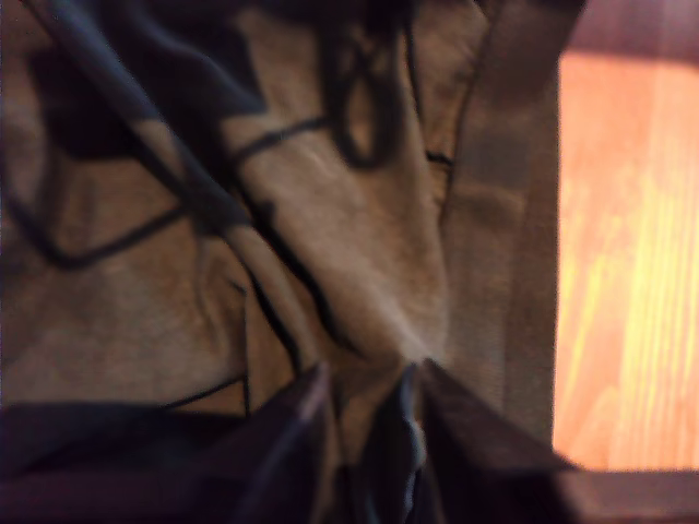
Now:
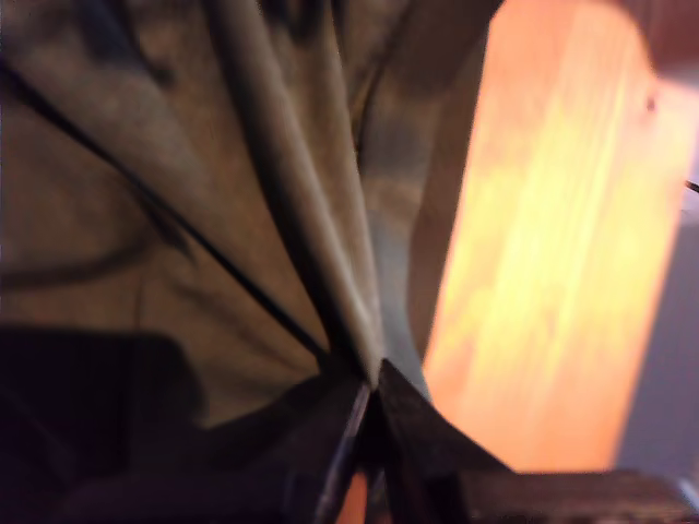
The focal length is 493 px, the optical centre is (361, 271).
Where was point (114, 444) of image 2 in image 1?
out of view
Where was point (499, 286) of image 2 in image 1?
[625, 384]
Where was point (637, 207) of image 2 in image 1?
out of view
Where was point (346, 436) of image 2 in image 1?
on the gripper
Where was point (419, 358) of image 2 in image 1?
hidden
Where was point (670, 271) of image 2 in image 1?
out of view
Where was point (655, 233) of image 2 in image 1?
out of view
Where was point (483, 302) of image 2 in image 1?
[609, 404]
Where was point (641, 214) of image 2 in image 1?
out of view
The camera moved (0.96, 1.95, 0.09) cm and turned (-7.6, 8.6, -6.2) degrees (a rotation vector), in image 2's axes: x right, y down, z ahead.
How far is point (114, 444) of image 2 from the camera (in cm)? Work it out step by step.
Match in image 1: out of view, so can't triangulate
Depth ~ 14.5 cm
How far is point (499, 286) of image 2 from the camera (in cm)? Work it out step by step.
Match in image 1: (625, 384)
Lens distortion: small
With the camera's turn undone = (625, 384) rotated by (7.6, -8.6, 6.2) degrees = (523, 334)
Parallax in y = 334 - 286 = 48 px
Pixels from centre = 334 - 271 = 63 px
Depth = (focal length * move down - pixels from centre * move ahead) / parallax = (493 * 1.95 - 63 * 0.09) / 48 = (961.35 - 5.67) / 48 = 955.68 / 48 = 19.9 cm
